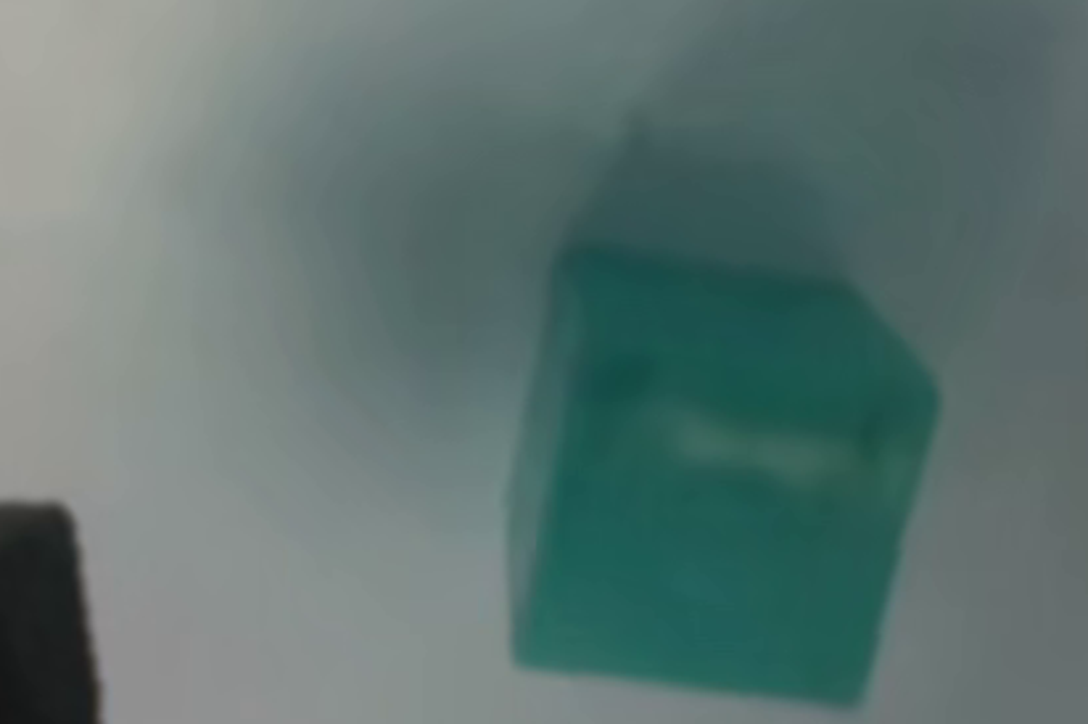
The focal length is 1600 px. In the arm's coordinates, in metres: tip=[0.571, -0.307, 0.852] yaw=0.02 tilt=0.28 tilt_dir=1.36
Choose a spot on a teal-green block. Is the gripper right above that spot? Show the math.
Teal-green block: at (716, 466)
Going straight down, the gripper lands at: (547, 354)
Gap right in the picture ~ 0.017 m
Gap up in the picture ~ -0.007 m
Picture right, in the arm's axes = (cos(yaw), sin(yaw)) = (cos(0.02), sin(0.02)) = (1.000, 0.020)
Picture up, in the arm's axes = (-sin(yaw), cos(yaw)) = (-0.020, 1.000)
Move = gap right * picture right + gap up * picture up = 0.017 * (1.000, 0.020) + (-0.007) * (-0.020, 1.000) = (0.017, -0.007) m
Goal = tip + move = (0.571, -0.307) + (0.017, -0.007) = (0.588, -0.314) m
Distance to move = sqrt(0.017**2 + (-0.007)**2) = 0.018 m
Lined up (within 0.02 m)? 0.018 < 0.02, so yes
